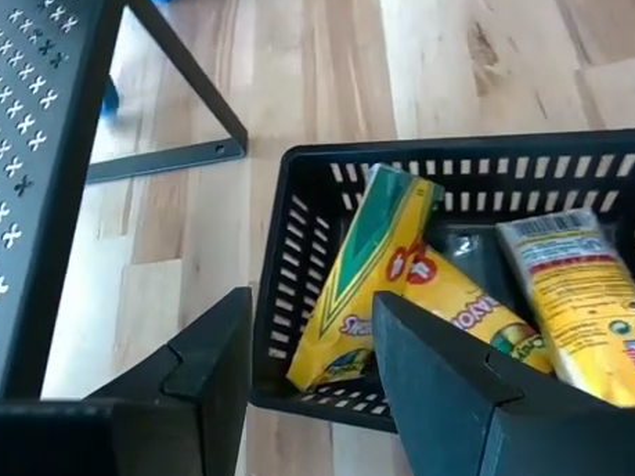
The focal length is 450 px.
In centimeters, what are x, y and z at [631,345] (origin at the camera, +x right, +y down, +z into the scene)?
(9.6, 3.3, 14.7)

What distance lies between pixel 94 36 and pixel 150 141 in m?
0.165

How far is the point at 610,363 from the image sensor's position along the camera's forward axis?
0.144 m

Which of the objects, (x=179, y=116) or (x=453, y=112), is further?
(x=179, y=116)

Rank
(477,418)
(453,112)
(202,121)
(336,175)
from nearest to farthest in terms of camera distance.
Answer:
(477,418), (336,175), (453,112), (202,121)

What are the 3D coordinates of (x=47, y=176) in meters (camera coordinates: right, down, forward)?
(-0.081, -0.019, 0.126)

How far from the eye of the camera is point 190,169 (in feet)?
0.943

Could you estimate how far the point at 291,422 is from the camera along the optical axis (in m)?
0.214

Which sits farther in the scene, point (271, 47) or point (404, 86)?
point (271, 47)

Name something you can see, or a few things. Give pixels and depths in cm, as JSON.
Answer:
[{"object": "black basket", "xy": [490, 161], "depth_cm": 18.4}]

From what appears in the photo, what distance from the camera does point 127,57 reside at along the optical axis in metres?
0.346

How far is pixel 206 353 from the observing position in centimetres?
7.1

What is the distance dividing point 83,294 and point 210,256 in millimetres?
94

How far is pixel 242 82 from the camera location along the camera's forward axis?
0.300 meters

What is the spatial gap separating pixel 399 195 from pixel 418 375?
9.6 centimetres

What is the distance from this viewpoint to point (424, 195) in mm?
181

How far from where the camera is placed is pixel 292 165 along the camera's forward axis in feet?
0.660

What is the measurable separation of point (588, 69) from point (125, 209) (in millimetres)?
277
